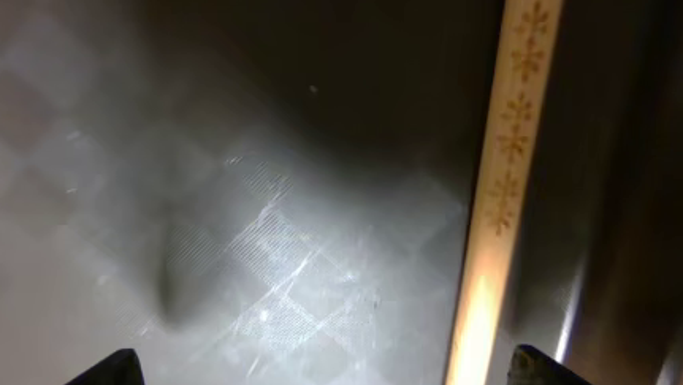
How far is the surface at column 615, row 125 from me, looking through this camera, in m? 0.09
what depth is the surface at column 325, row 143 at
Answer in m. 0.09
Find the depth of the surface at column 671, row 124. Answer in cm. 9
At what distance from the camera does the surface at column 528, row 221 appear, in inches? 4
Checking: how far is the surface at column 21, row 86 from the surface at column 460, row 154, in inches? 3
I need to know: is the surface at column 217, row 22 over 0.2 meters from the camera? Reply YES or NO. NO
